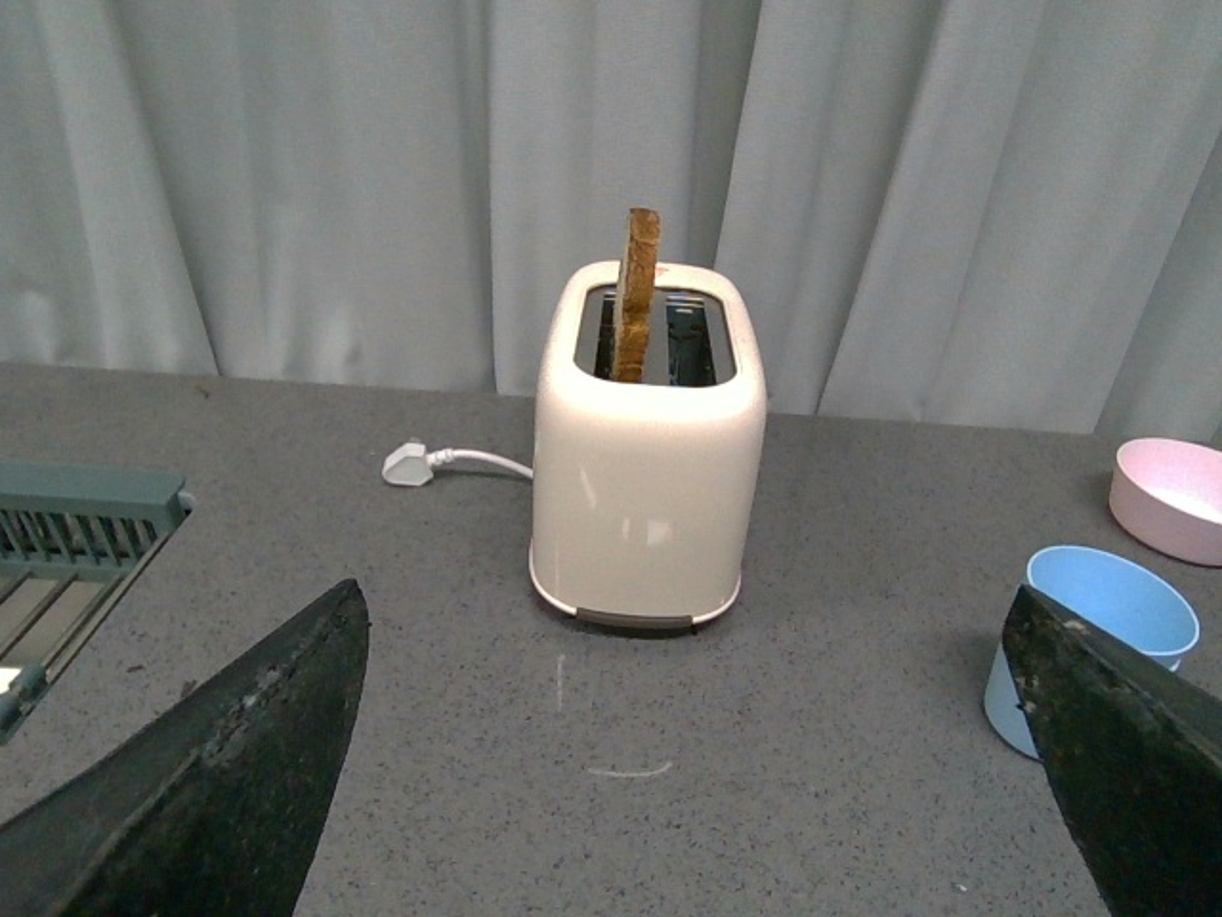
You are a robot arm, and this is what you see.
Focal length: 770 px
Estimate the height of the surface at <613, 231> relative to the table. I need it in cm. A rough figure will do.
16
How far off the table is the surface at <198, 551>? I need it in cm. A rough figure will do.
0
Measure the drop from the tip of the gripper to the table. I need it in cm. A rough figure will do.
28
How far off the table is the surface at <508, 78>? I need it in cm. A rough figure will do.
27
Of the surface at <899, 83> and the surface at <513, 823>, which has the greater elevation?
surface at <899, 83>
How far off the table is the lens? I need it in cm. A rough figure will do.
35
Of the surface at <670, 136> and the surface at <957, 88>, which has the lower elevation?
surface at <670, 136>
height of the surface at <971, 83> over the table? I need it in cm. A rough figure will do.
29
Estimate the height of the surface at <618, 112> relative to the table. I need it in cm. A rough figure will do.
25
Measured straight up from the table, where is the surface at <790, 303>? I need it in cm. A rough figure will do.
11
